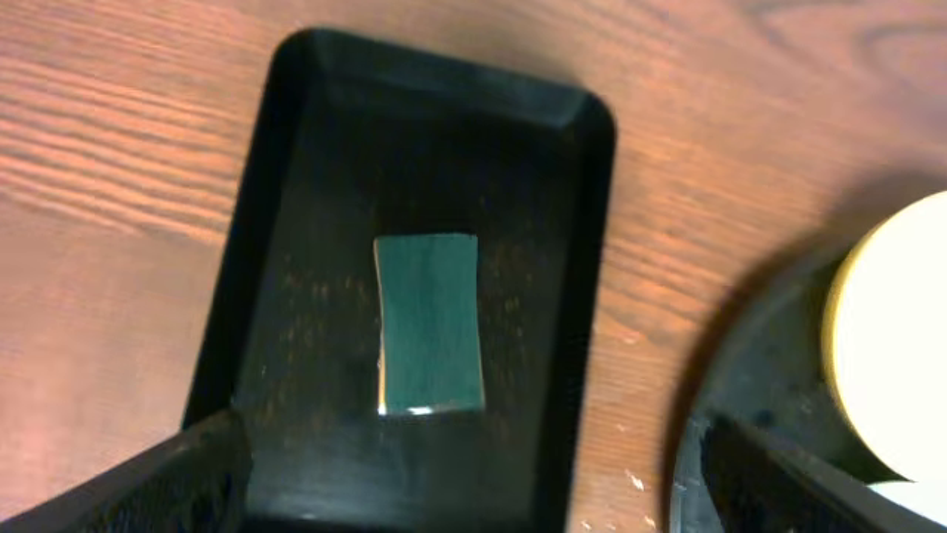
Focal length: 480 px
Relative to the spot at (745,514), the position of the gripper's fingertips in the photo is higher.
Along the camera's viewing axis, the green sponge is 24.4 cm out.
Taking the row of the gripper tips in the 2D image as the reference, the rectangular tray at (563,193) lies above it.
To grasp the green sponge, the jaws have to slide left.
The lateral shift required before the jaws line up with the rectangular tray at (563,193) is 5.3 cm to the right.
